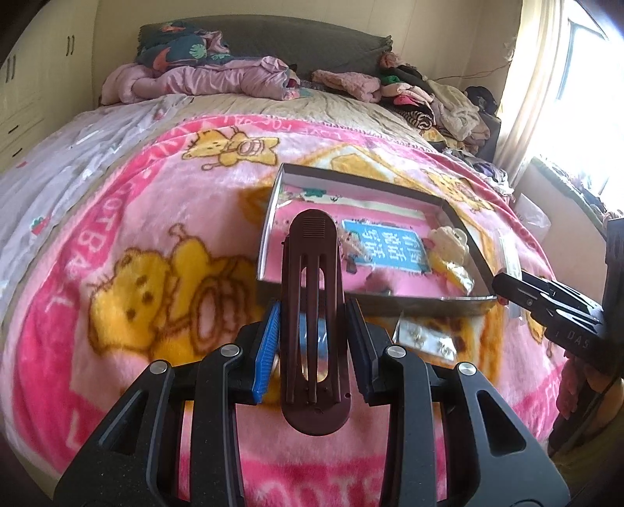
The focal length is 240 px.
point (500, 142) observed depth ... 51.2 inches
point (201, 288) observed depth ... 8.6 inches
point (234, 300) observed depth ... 8.7 inches
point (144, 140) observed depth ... 19.4 inches
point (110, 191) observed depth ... 11.5 inches
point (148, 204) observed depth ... 11.2 inches
